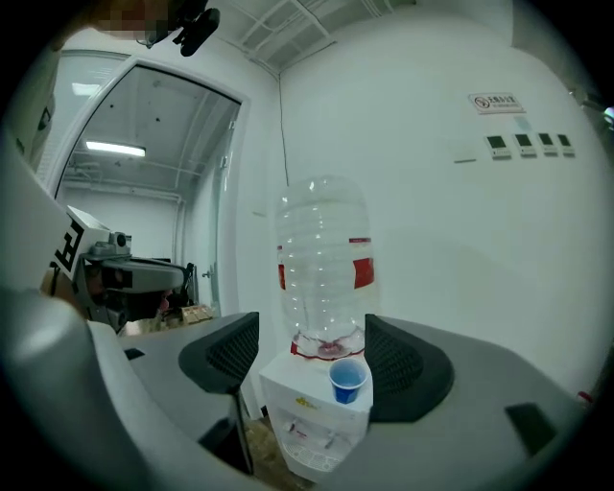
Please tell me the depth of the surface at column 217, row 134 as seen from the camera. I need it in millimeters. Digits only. 2004
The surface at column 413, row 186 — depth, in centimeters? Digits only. 41.1
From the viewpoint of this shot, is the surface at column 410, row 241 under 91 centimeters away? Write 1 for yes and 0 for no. 1
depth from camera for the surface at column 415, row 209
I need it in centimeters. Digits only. 40.8
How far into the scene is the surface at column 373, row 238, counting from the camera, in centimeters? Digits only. 50.2
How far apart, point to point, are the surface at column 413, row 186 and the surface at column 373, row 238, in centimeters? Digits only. 23.0
